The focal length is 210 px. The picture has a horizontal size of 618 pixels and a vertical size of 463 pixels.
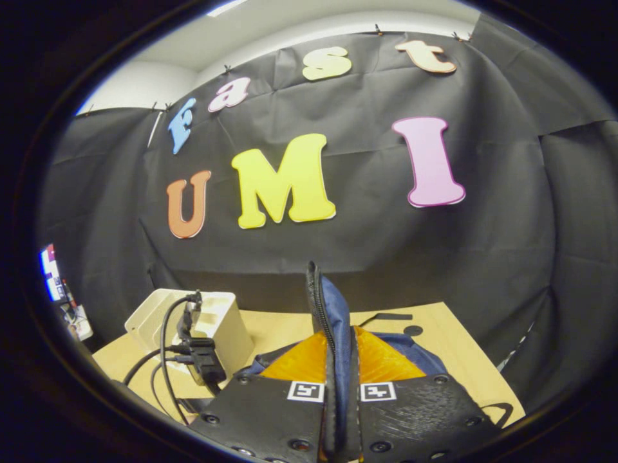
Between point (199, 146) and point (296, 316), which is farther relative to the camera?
point (199, 146)

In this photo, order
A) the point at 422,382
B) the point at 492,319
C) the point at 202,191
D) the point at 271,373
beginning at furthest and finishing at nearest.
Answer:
the point at 202,191, the point at 492,319, the point at 271,373, the point at 422,382

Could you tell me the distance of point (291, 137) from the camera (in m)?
0.642

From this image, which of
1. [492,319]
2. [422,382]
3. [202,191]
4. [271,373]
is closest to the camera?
[422,382]

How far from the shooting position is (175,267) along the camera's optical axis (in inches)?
32.52

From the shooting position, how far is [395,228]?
1.774ft

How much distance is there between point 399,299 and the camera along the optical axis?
22.99 inches

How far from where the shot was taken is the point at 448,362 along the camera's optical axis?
286 mm

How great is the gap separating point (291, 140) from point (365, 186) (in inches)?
12.53

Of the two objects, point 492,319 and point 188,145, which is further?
point 188,145

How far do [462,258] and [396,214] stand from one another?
0.268 meters

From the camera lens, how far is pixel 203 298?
481mm

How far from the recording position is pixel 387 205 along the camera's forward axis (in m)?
0.544

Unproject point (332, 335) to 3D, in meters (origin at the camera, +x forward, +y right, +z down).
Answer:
(0.108, 0.012, 0.071)

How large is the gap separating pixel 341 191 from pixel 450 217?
1.108 ft

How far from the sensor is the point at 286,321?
631 millimetres

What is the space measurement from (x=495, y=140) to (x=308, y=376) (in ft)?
2.476

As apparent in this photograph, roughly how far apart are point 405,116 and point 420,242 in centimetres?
46.0

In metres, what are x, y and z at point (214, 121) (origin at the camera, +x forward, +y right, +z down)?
(0.746, -0.467, -0.574)

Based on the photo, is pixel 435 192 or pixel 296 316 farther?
pixel 296 316

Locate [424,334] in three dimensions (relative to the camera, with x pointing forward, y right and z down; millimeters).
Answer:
(422, 301, 322)

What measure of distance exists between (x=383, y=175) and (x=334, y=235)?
25.0 cm

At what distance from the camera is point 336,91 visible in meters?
0.588
